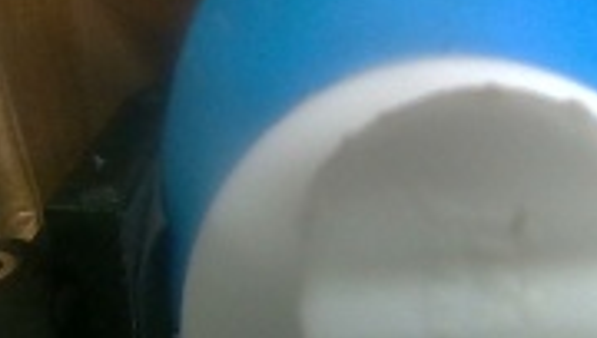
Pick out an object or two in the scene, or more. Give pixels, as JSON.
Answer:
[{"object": "box", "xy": [54, 14]}]

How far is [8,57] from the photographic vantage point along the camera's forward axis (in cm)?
7.5

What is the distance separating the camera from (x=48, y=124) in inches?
3.24

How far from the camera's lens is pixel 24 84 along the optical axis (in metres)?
0.078

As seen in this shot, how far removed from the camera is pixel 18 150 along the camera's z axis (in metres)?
0.078
